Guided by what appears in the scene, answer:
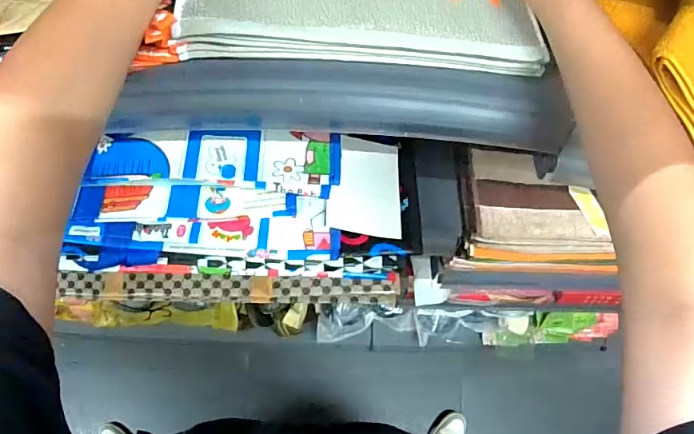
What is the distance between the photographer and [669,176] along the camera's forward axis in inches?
9.02

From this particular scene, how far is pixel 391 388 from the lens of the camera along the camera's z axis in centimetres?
126.7

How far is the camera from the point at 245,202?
0.520 m

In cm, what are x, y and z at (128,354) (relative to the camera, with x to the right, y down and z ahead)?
(-58.0, 35.7, 117.9)

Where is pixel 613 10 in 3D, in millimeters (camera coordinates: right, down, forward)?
(230, -184, 353)

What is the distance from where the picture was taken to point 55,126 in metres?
0.191

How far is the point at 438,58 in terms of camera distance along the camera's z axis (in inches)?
12.51

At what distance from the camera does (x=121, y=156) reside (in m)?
0.412

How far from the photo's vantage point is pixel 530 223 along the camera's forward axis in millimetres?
618

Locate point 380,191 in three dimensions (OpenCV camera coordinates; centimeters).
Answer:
(3.7, -2.8, 54.4)

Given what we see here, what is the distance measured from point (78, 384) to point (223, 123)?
108.3cm

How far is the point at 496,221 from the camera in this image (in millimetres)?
606

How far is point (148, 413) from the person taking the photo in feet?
4.034
